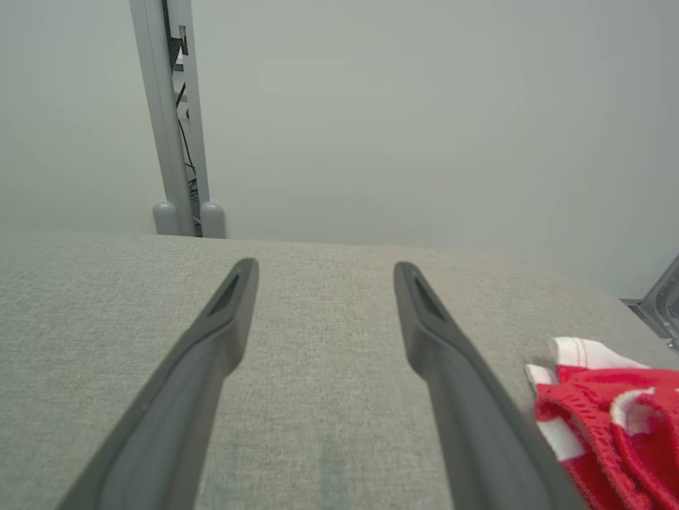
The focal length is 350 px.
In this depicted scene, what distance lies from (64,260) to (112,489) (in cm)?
29.7

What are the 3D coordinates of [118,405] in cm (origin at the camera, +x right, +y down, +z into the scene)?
(-11.3, 7.7, 17.3)

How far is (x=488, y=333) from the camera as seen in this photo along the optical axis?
0.245 meters

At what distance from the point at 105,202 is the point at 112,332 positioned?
1.468 ft

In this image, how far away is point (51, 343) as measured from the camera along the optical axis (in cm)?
20.0

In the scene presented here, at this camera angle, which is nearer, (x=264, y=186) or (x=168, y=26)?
(x=168, y=26)

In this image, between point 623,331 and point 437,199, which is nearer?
point 623,331

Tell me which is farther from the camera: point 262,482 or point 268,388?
point 268,388

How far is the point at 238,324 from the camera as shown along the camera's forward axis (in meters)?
0.084

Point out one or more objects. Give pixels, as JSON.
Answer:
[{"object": "garment", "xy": [646, 426]}]

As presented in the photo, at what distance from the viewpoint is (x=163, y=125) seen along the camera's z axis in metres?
0.499

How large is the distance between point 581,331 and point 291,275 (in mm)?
221

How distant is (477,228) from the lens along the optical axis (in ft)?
2.059

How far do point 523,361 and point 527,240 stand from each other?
486 mm

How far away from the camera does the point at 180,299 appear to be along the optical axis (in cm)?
24.1

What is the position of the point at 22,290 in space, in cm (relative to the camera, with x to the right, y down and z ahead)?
(-22.8, 2.6, 23.8)

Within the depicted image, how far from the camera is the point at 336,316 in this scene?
0.241m

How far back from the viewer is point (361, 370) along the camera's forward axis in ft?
0.676
